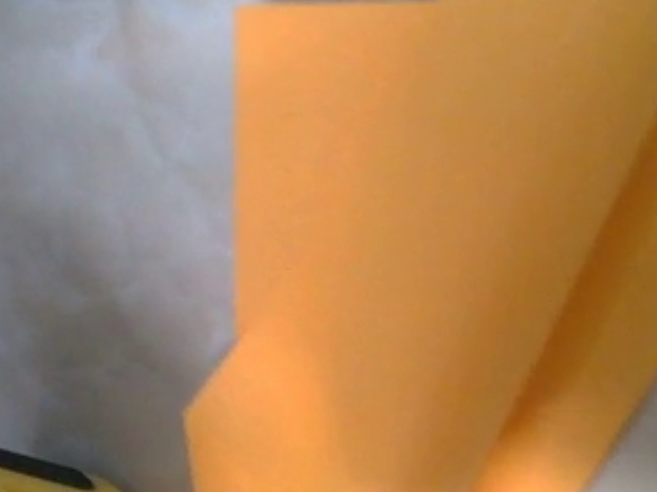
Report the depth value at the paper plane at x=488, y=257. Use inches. 4.3 in
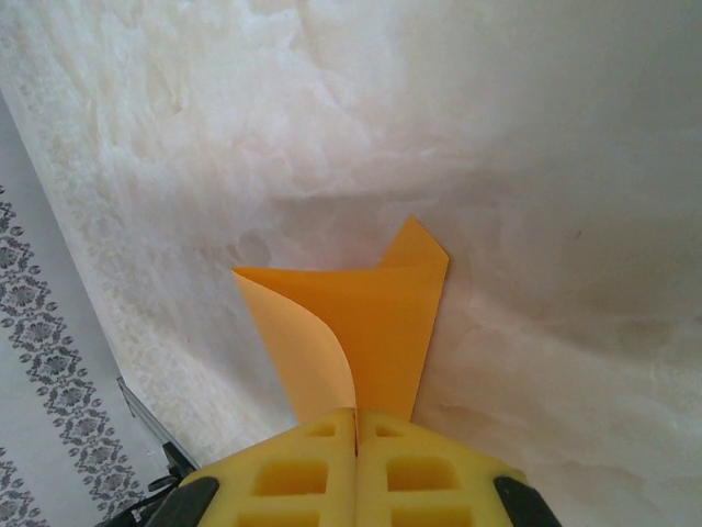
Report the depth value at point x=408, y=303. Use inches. 4.6 in
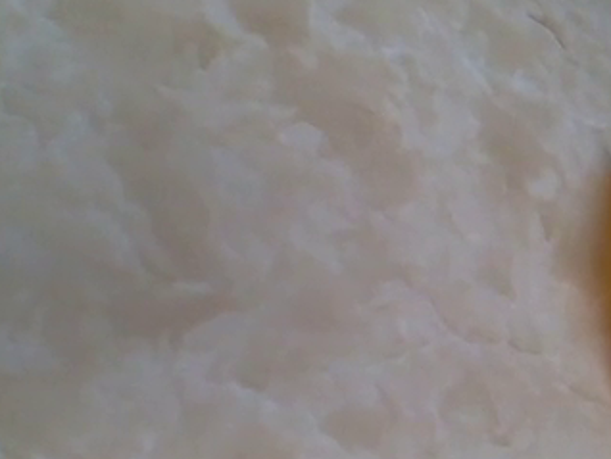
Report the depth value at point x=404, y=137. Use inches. 13.4 in
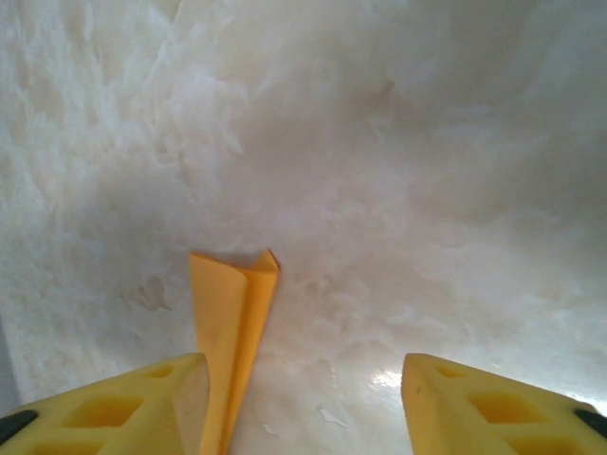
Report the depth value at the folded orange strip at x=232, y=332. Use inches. 8.7 in
